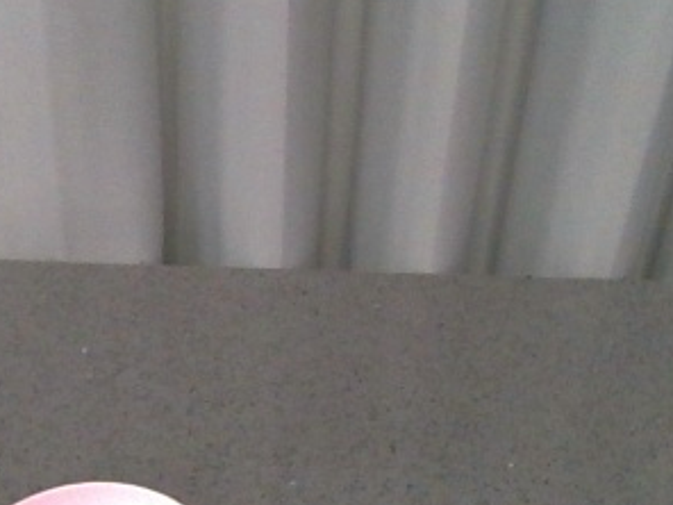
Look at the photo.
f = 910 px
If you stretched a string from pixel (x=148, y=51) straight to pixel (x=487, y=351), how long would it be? 0.308 m
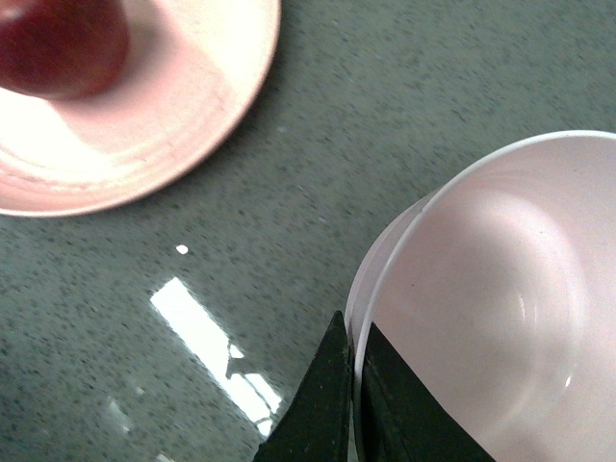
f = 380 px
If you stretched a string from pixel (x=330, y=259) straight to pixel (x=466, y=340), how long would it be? 0.076 m
